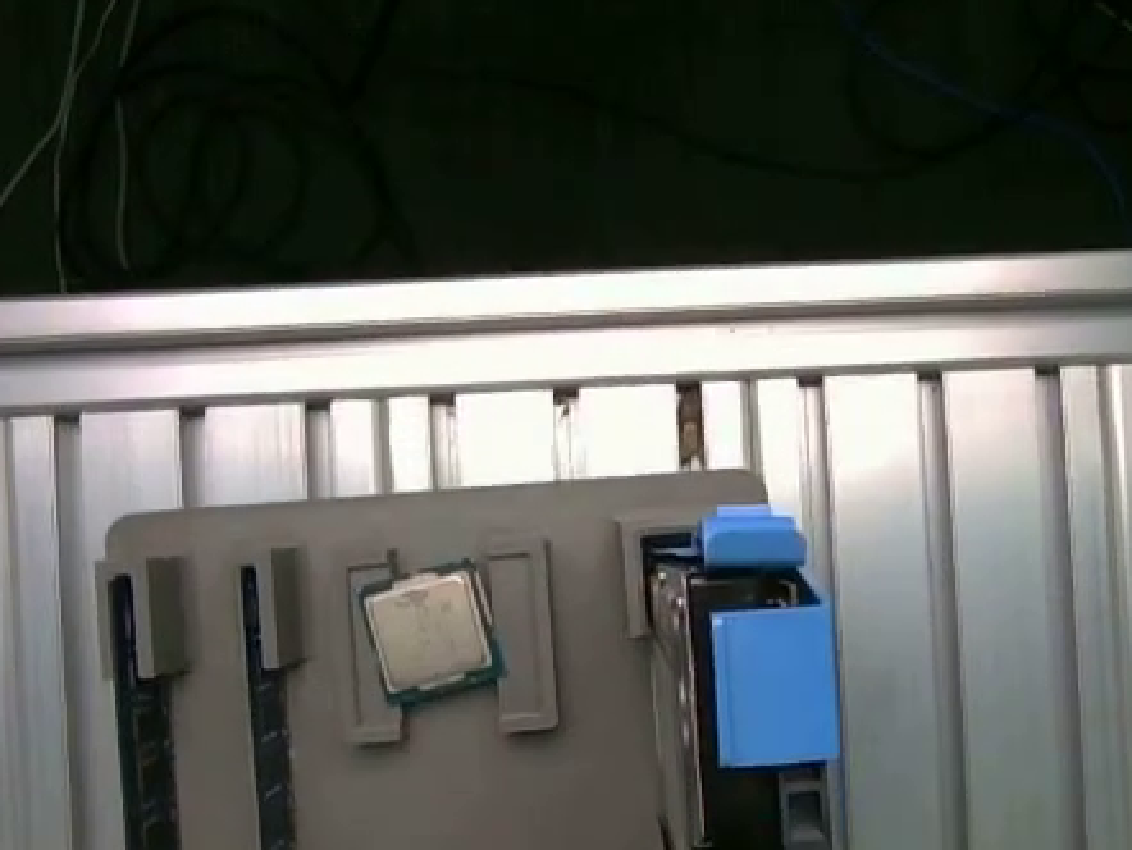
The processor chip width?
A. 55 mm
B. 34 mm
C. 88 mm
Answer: B
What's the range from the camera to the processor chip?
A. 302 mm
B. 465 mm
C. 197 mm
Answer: A
